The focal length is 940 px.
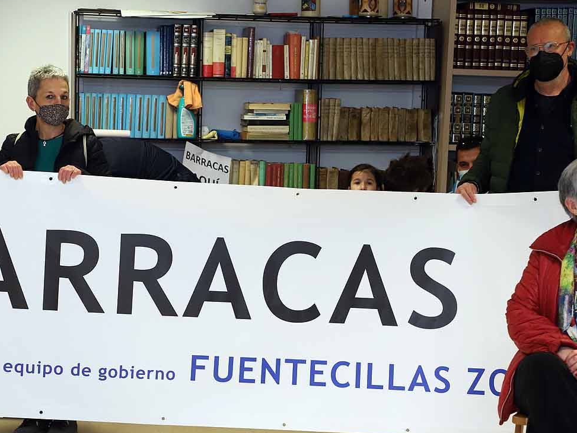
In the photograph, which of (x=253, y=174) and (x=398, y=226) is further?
(x=253, y=174)

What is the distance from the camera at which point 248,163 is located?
6.44 metres

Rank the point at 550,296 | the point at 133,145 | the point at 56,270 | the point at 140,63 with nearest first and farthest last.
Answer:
the point at 550,296
the point at 56,270
the point at 133,145
the point at 140,63

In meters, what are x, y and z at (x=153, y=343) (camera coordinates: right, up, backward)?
(-0.49, -0.46, -3.38)

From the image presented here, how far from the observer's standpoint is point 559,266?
8.94 feet

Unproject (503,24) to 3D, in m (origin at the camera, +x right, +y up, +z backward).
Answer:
(1.42, 1.28, -6.40)

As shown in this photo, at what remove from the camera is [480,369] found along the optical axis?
3.46 meters

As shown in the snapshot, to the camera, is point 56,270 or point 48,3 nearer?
point 56,270

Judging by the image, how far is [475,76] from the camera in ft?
21.9

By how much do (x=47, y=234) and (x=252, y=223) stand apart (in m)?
0.75

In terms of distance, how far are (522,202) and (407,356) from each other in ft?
2.30

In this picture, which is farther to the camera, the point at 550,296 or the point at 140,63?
the point at 140,63

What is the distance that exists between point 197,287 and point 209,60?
321 centimetres

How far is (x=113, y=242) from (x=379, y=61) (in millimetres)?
3524

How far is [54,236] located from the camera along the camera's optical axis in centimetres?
336

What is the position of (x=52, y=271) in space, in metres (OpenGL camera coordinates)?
(-0.86, -0.20, -3.35)

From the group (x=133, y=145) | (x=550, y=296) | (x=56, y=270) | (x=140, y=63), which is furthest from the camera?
(x=140, y=63)

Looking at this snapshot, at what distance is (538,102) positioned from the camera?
12.1 ft

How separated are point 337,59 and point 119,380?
362 cm

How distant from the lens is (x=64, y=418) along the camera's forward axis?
335 centimetres

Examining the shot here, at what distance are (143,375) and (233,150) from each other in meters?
3.43

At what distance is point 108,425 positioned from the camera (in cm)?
388

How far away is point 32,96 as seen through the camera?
371 centimetres
